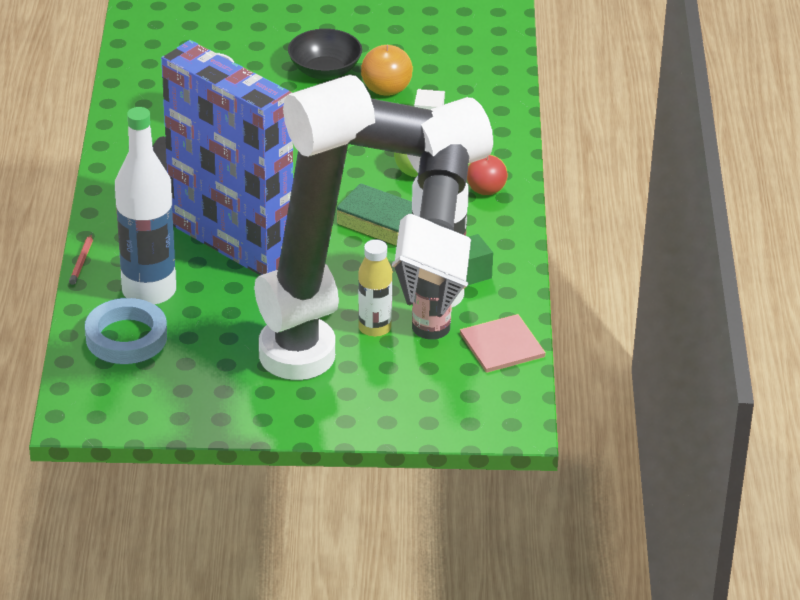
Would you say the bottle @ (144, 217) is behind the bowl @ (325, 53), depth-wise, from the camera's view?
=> nope
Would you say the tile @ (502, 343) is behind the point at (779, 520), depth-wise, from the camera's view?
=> nope
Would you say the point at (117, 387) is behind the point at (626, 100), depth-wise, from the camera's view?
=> nope
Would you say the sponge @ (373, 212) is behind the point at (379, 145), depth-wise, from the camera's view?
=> yep
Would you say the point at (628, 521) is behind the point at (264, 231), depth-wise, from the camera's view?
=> yep
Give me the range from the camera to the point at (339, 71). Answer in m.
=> about 4.01m
